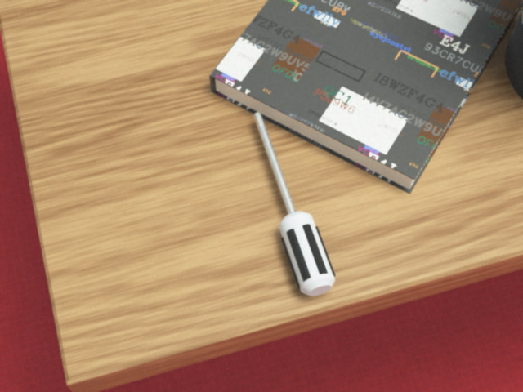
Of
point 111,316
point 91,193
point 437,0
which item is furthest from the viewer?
point 437,0

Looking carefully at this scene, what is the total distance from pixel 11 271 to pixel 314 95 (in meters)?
0.82

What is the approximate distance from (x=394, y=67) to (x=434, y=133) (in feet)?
0.16

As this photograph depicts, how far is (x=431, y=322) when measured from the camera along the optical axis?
1137 millimetres

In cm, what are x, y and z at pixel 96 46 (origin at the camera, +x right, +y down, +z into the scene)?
(-10.3, -9.4, 51.3)

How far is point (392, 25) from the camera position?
495mm

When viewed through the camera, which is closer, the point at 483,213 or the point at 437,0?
the point at 483,213

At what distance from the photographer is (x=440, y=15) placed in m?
0.50

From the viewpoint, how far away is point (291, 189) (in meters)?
0.47

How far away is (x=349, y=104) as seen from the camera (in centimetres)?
46.9

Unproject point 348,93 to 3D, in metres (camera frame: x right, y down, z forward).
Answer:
(0.050, -0.059, 0.473)

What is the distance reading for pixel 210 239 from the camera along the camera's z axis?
0.45 m

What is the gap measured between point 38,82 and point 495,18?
0.28 meters

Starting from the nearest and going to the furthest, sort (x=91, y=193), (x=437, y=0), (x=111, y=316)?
(x=111, y=316)
(x=91, y=193)
(x=437, y=0)

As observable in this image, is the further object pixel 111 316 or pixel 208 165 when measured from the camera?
pixel 208 165

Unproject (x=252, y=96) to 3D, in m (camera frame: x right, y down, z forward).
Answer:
(-0.005, -0.057, 0.473)

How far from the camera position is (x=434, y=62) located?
48.2 cm

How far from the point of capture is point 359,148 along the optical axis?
1.497 ft

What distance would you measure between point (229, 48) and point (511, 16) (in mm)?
173

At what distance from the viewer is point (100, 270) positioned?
1.457 feet

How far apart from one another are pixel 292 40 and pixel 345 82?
4.3 cm

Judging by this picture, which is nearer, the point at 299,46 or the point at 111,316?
the point at 111,316

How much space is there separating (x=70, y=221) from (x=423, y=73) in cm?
21.9
